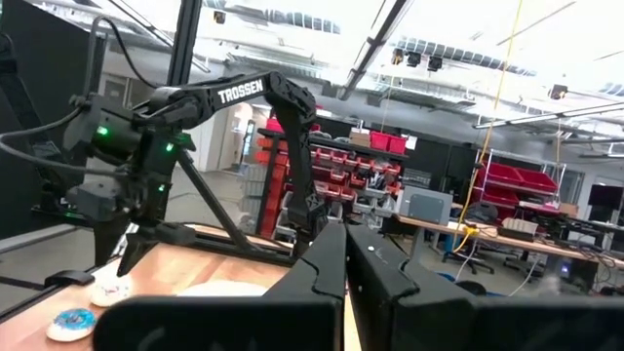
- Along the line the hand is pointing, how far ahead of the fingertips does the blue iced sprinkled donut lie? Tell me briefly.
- Close to 20.5 centimeters.
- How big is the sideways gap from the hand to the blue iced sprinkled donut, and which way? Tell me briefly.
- 30.9 centimeters left to line up with the blue iced sprinkled donut.
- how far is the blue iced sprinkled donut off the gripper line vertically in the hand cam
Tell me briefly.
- Jog 24.9 centimeters down.
